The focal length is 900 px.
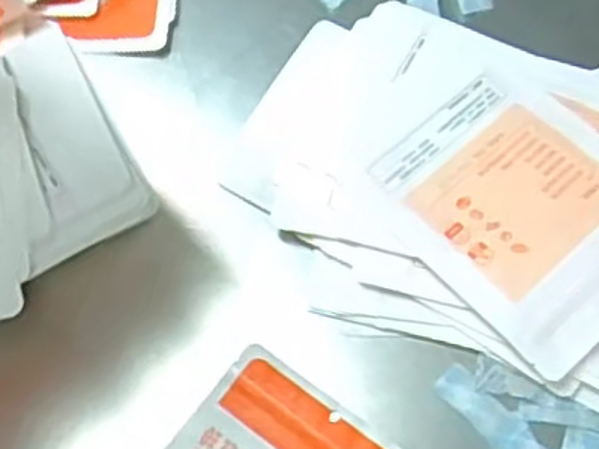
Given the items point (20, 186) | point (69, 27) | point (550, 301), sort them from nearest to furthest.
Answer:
point (550, 301), point (20, 186), point (69, 27)

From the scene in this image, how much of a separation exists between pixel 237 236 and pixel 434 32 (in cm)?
22.7

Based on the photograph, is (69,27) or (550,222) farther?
(69,27)

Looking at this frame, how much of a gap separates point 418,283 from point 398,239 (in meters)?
0.04

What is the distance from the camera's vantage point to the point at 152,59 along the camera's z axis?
2.447 feet

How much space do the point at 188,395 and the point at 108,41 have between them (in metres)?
0.30

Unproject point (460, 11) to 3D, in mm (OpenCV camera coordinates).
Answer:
(132, -175, 745)

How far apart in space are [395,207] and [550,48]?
0.19 metres

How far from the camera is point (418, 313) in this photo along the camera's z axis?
2.113ft

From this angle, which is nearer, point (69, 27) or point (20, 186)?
point (20, 186)

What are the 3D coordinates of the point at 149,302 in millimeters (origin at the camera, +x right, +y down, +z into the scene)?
(-109, 57, 670)

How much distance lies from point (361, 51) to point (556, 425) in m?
0.33

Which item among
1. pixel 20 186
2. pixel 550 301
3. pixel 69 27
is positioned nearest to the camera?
pixel 550 301

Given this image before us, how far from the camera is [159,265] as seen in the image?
26.70 inches

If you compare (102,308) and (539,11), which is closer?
(102,308)

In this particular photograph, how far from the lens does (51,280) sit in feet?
2.19

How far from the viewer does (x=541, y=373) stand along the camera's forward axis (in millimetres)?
607

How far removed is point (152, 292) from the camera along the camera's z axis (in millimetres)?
672

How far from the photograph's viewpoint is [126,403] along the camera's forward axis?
650mm

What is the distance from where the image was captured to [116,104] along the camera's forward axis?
725 mm

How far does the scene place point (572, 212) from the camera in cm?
63.9

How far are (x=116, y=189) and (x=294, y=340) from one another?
6.97 inches

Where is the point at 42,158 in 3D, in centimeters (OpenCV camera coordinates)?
(-19.1, -4.9, 69.5)
